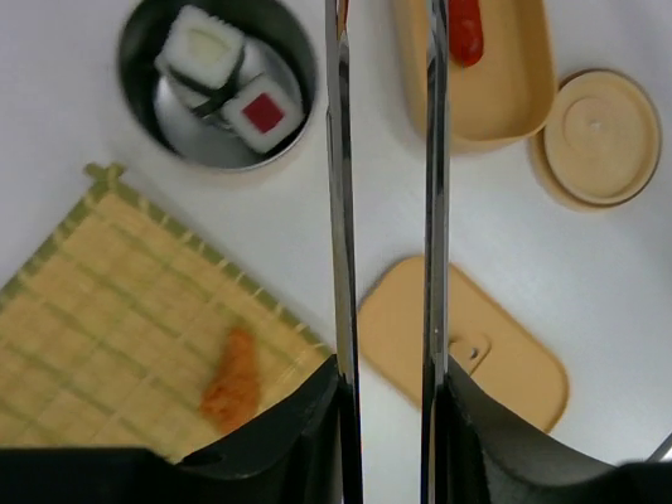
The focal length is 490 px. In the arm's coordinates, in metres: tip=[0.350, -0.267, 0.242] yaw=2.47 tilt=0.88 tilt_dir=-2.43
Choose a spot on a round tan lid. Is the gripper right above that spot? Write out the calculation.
Round tan lid: at (600, 135)
Going straight down, the gripper lands at: (330, 326)
Gap right in the image ≈ 0.217 m
Gap up in the image ≈ 0.151 m
Image right, in the arm's axes = (cos(yaw), sin(yaw)) = (cos(2.47), sin(2.47)) = (-0.783, 0.622)
Image up, in the arm's axes = (-sin(yaw), cos(yaw)) = (-0.622, -0.783)
Move = gap right * image right + gap up * image up = 0.217 * (-0.783, 0.622) + 0.151 * (-0.622, -0.783) = (-0.264, 0.017) m
Target = tip + move = (0.350, -0.267) + (-0.264, 0.017) = (0.086, -0.250) m
Distance to move = sqrt((-0.264)^2 + 0.017^2) = 0.265 m
Lined up (within 0.02 m)? 0.265 >= 0.02, so no
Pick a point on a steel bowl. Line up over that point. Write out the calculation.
Steel bowl: at (278, 44)
Going straight down, the gripper lands at: (330, 326)
Gap right in the image ≈ -0.037 m
Gap up in the image ≈ 0.191 m
Image right, in the arm's axes = (cos(yaw), sin(yaw)) = (cos(2.47), sin(2.47)) = (-0.783, 0.622)
Image up, in the arm's axes = (-sin(yaw), cos(yaw)) = (-0.622, -0.783)
Move = gap right * image right + gap up * image up = -0.037 * (-0.783, 0.622) + 0.191 * (-0.622, -0.783) = (-0.090, -0.173) m
Target = tip + move = (0.350, -0.267) + (-0.090, -0.173) = (0.260, -0.440) m
Distance to move = sqrt((-0.090)^2 + (-0.173)^2) = 0.195 m
Lined up before the move (within 0.02 m)? 0.195 >= 0.02, so no
